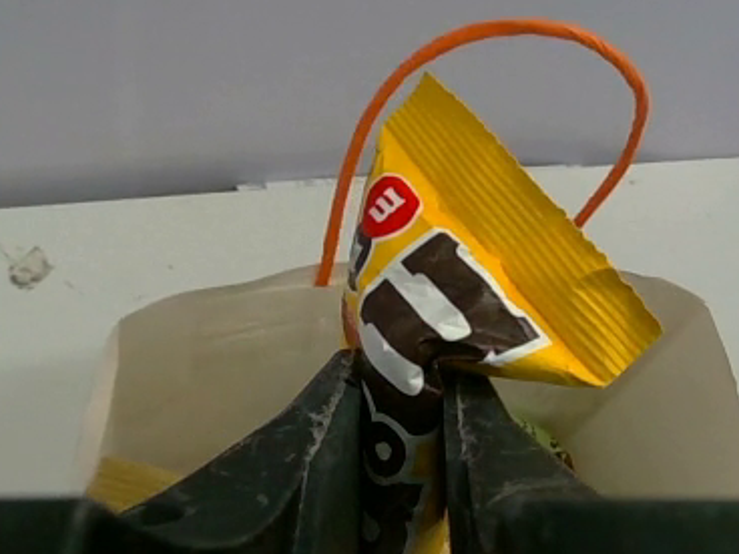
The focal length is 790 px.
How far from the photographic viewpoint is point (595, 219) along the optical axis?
0.68 m

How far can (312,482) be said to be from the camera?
8.7 centimetres

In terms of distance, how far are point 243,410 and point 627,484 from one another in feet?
0.53

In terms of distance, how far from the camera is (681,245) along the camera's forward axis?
0.69 metres

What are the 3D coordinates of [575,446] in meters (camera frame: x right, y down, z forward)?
(0.095, 0.079, 0.358)

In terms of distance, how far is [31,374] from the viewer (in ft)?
1.58

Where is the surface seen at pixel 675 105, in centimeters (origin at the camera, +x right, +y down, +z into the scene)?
(27.6, -15.5, 68.9)

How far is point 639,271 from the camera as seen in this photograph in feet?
2.16

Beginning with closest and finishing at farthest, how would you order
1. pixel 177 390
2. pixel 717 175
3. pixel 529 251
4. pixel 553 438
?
1. pixel 529 251
2. pixel 177 390
3. pixel 553 438
4. pixel 717 175

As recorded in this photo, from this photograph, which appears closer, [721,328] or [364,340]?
[364,340]

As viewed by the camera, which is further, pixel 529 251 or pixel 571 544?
pixel 529 251

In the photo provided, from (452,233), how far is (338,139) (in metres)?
0.49

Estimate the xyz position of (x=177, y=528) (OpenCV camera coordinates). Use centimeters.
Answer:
(-1.7, 2.2, 7.1)

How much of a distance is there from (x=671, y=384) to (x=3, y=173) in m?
0.44

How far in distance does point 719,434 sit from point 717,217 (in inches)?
20.26

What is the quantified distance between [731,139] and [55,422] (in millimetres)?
657

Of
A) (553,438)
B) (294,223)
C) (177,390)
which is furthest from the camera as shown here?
(294,223)

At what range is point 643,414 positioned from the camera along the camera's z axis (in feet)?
1.02

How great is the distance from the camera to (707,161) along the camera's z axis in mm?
769

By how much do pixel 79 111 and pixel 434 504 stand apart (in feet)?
1.48

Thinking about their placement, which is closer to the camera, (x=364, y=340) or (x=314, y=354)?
(x=364, y=340)

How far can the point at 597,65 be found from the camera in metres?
0.61

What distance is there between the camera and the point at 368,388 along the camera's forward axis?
12.6 centimetres
